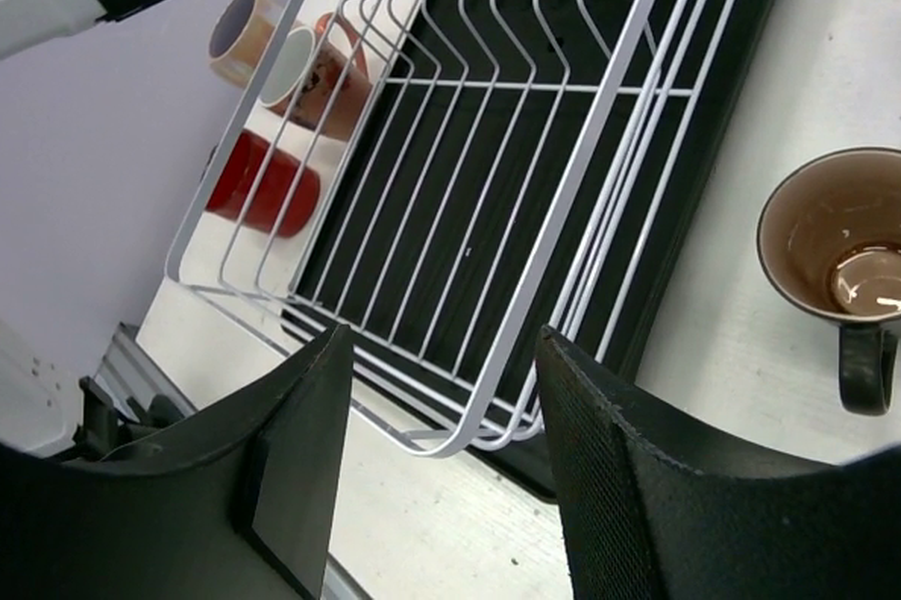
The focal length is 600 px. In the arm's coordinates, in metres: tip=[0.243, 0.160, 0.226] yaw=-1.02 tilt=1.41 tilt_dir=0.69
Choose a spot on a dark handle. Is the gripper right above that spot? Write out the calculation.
Dark handle: pixel (865, 371)
Spot straight below the gripper: (689, 421)
Error right in the picture: about 0.073 m
Error up in the picture: about 0.003 m
Picture right, in the arm's axes = (cos(yaw), sin(yaw)) = (cos(-1.02), sin(-1.02)) = (0.523, -0.852)
Picture up, in the arm's axes = (-sin(yaw), cos(yaw)) = (0.852, 0.523)
Move = error right * picture right + error up * picture up = 0.073 * (0.523, -0.852) + 0.003 * (0.852, 0.523) = (0.041, -0.061) m
Goal = tip + move = (0.243, 0.160) + (0.041, -0.061) = (0.284, 0.099) m
Length of the move = sqrt(0.041^2 + (-0.061)^2) = 0.073 m
Lined up (within 0.02 m)? 0.073 >= 0.02, so no
